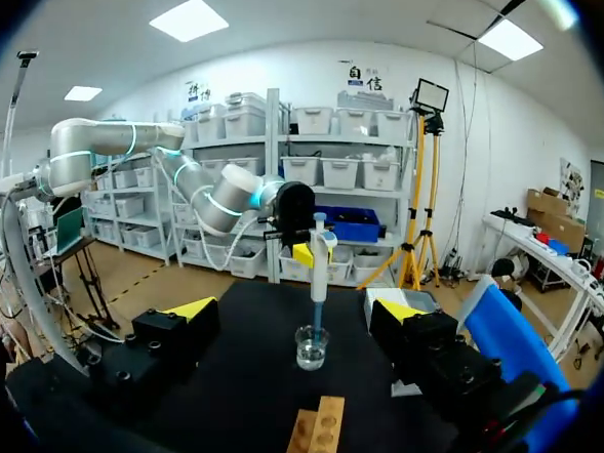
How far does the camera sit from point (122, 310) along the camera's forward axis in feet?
4.406

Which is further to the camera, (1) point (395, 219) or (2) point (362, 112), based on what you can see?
(1) point (395, 219)

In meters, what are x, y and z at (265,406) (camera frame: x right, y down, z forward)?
(-0.064, 0.326, 0.286)

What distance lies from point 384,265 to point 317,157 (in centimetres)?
107.4

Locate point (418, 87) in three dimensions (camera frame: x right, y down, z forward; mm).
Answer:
(815, -955, 1106)

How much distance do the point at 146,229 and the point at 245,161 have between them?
1.888 meters

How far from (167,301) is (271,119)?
184.8cm

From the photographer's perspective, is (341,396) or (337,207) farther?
(337,207)

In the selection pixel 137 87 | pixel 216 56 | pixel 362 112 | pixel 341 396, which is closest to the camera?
pixel 341 396

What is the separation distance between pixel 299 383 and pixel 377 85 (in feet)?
8.053

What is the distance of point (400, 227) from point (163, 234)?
102.64 inches

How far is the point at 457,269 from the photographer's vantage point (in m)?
2.096

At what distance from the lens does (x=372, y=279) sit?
178.0cm

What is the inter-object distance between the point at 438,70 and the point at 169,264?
3945 millimetres

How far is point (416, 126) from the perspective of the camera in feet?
4.526

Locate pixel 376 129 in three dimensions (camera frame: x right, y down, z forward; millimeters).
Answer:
(619, -793, 1580)

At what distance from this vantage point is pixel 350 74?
183.8 centimetres

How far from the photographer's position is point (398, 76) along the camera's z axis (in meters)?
1.742

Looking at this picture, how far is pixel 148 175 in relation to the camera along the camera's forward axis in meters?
1.982

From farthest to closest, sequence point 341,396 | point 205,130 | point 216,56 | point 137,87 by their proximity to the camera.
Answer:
point 137,87 → point 216,56 → point 205,130 → point 341,396

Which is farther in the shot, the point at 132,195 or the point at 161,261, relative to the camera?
the point at 132,195

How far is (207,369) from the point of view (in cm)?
35.2

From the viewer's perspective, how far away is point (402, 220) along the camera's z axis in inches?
79.73
